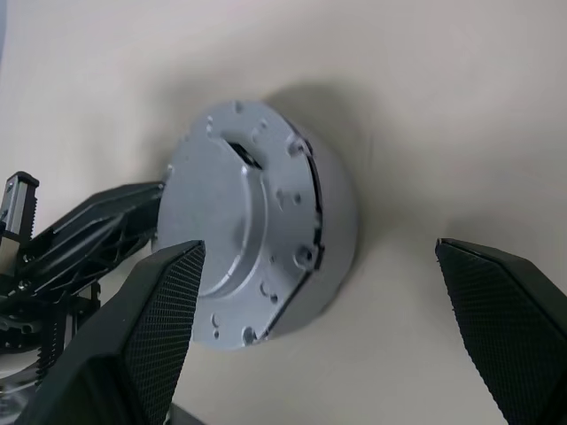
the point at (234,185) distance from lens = 11 centimeters.
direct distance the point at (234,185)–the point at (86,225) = 7 centimeters.
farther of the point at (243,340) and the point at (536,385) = The point at (243,340).
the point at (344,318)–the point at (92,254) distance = 10 centimeters.
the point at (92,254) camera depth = 14 centimeters.
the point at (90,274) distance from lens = 15 centimeters.
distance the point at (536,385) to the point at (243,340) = 8 centimeters.
